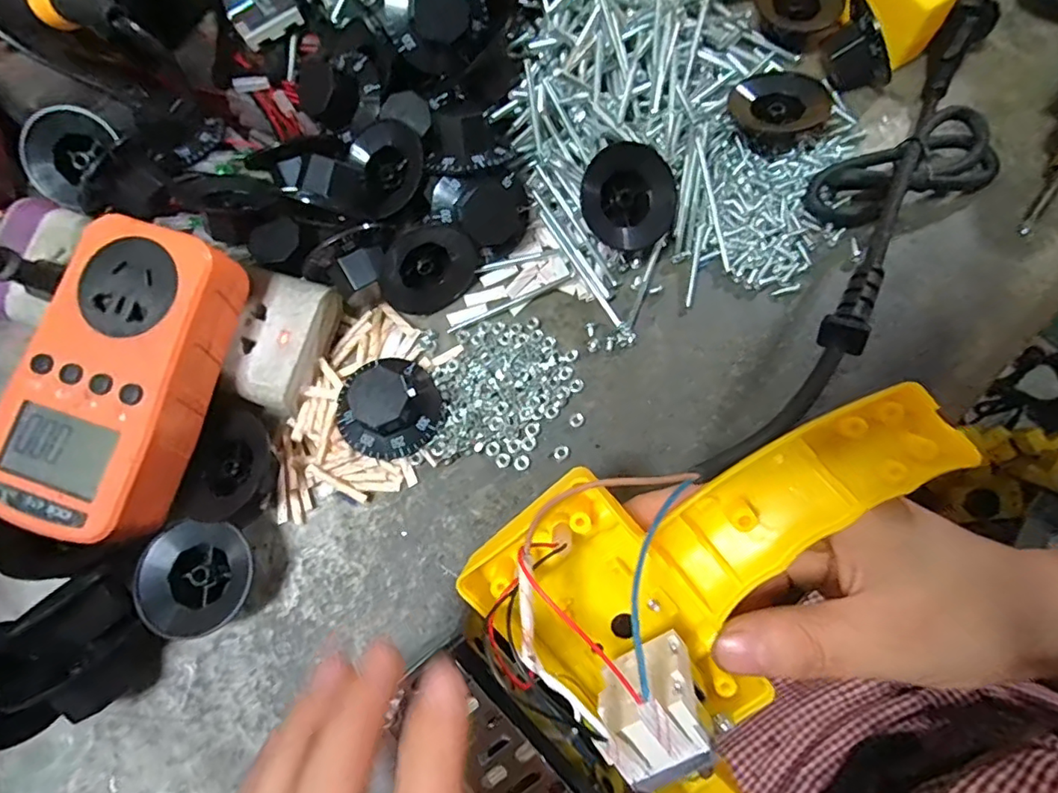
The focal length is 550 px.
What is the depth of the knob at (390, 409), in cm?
25.5
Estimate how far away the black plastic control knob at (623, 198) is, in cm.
26.9
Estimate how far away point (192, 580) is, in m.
0.232
